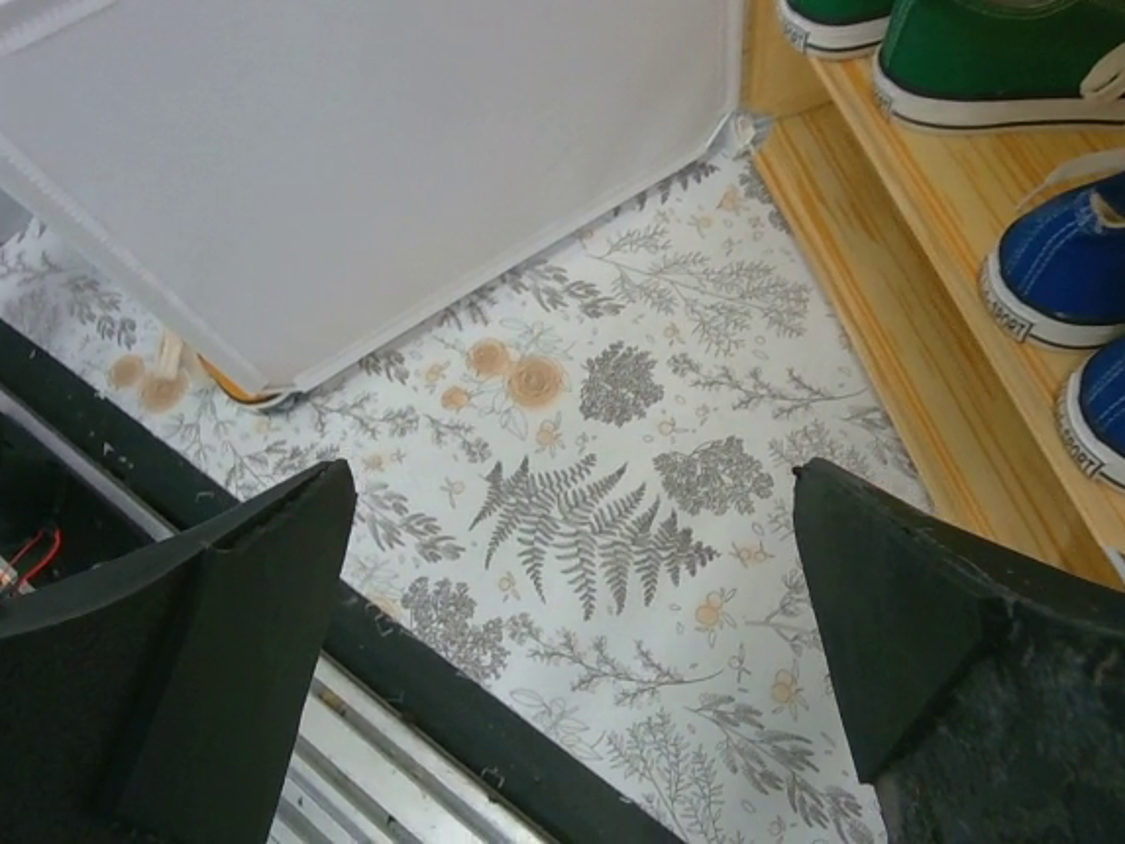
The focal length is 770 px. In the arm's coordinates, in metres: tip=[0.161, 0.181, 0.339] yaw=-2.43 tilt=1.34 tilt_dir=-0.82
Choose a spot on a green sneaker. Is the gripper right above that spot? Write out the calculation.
Green sneaker: pixel (1045, 48)
Spot straight below the gripper: (669, 668)
Error right in the picture ~ 0.201 m
Error up in the picture ~ 0.248 m
Picture right, in the arm's axes = (cos(yaw), sin(yaw)) = (cos(-2.43), sin(-2.43)) = (-0.757, -0.653)
Picture up, in the arm's axes = (-sin(yaw), cos(yaw)) = (0.653, -0.757)
Move = error right * picture right + error up * picture up = 0.201 * (-0.757, -0.653) + 0.248 * (0.653, -0.757) = (0.010, -0.319) m
Goal = tip + move = (0.161, 0.181) + (0.010, -0.319) = (0.171, -0.138) m
Length of the move = sqrt(0.010**2 + (-0.319)**2) = 0.319 m
Lined up (within 0.02 m)? 0.319 >= 0.02, so no
